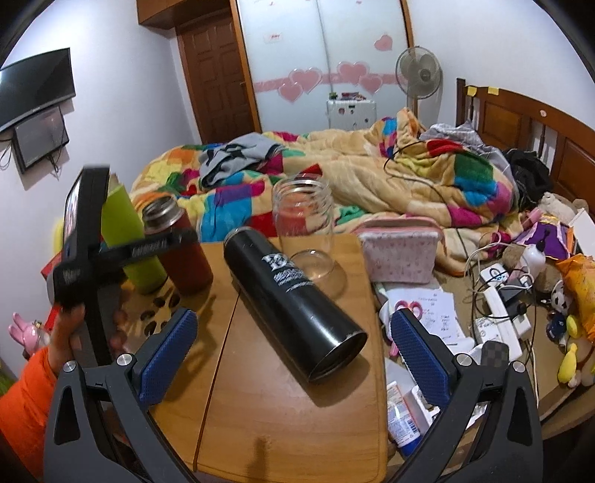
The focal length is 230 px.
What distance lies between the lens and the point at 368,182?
1.861ft

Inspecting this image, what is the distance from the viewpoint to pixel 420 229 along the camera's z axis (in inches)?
16.06

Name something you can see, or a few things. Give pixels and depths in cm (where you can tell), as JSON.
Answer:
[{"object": "rumpled bed", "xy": [372, 167]}, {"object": "black flask", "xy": [294, 305], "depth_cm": 18.7}, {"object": "clear glass jar", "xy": [303, 230]}]

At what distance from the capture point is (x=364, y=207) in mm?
571

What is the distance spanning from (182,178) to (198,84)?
2.13 m

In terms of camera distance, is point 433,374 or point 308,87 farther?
point 308,87

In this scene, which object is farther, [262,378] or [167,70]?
[167,70]

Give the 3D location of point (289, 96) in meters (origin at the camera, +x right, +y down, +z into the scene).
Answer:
(-0.023, -1.374, 1.778)

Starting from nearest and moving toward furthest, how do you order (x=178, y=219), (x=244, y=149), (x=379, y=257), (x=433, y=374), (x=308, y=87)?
(x=433, y=374) < (x=178, y=219) < (x=379, y=257) < (x=244, y=149) < (x=308, y=87)

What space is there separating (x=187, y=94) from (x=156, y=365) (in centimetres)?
311.1

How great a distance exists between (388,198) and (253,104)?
5.997ft

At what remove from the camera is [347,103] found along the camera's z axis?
140.4 centimetres

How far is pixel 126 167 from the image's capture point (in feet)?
4.78

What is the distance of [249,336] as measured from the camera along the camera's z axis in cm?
23.6

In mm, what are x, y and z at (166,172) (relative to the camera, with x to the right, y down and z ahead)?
(-609, -362, 954)

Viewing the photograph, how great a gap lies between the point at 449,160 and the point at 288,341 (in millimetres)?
657

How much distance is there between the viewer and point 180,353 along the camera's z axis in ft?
0.30

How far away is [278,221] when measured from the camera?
10.02 inches
